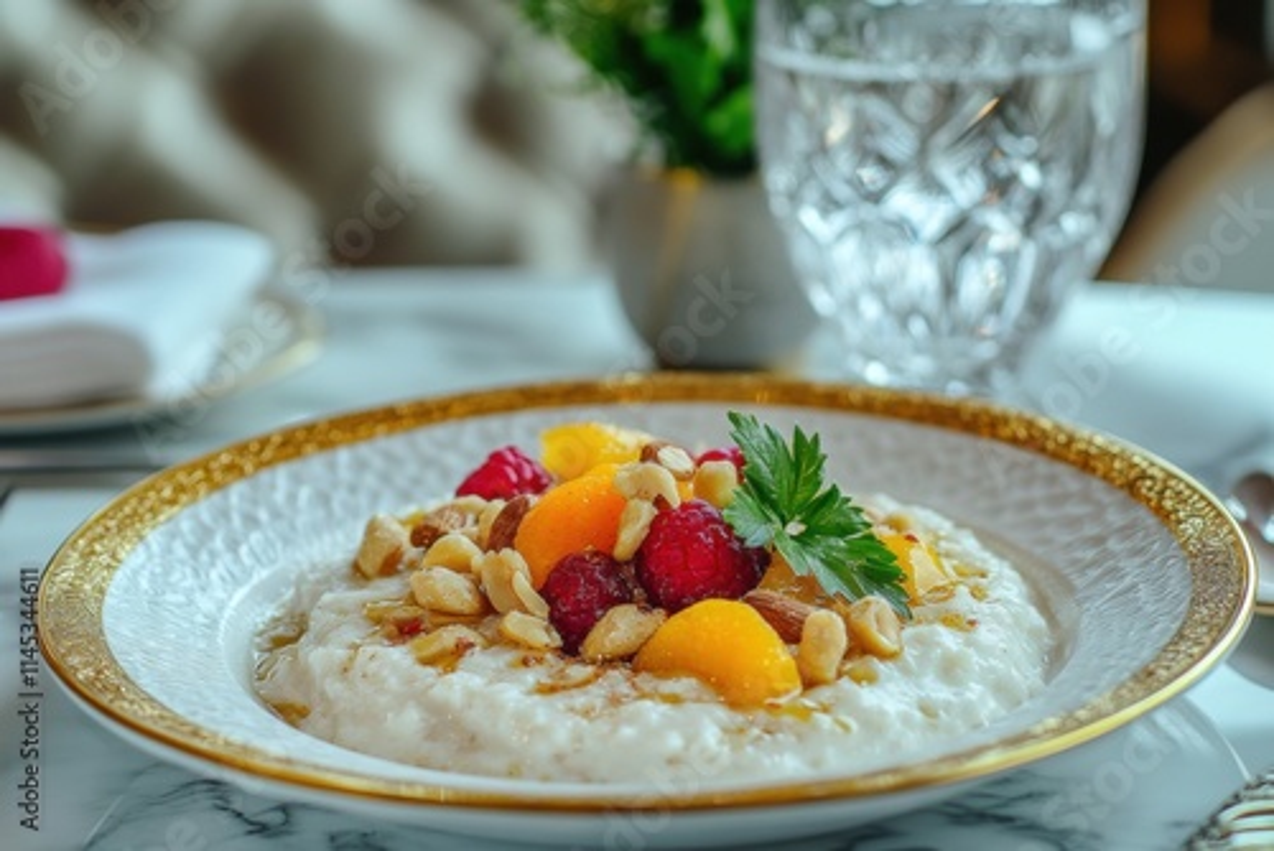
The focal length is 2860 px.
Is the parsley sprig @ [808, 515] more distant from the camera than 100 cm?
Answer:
no
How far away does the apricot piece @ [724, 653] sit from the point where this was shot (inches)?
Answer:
about 21.4 in
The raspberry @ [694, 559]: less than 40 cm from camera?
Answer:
no
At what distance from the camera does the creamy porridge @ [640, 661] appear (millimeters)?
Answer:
about 557 mm
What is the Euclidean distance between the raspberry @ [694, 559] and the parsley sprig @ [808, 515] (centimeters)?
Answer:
about 2.6 cm
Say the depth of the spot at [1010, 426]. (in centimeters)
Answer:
about 67.2 cm
